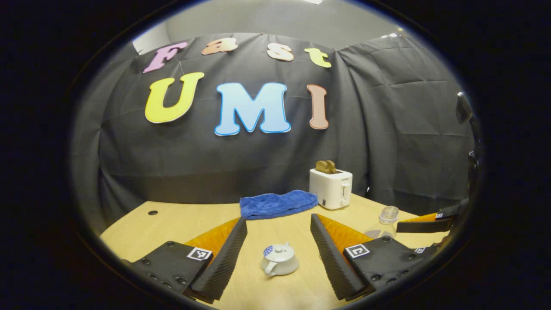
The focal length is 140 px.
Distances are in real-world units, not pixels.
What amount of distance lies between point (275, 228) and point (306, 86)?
0.918 meters

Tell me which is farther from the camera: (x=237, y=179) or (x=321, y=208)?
(x=237, y=179)

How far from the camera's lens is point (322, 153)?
2.725 feet

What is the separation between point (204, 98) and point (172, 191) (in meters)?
0.613

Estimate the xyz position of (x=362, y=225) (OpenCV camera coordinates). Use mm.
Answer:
(336, 282, 392)

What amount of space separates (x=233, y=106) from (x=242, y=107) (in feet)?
0.160

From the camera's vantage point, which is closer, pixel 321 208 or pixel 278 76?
pixel 321 208

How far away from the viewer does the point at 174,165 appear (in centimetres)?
58.5

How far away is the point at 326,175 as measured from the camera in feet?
1.966

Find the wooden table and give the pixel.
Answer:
[181,221]

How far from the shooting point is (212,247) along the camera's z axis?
0.076 m

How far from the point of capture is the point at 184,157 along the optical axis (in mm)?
601

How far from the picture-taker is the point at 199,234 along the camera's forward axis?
382 millimetres

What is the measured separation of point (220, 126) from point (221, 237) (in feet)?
2.150

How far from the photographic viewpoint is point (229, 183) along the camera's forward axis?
0.679m

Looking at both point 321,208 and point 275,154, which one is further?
point 275,154

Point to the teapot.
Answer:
(279, 261)

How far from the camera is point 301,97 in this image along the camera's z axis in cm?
75.9

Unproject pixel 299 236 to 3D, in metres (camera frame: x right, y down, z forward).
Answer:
(0.085, 0.292, 0.398)
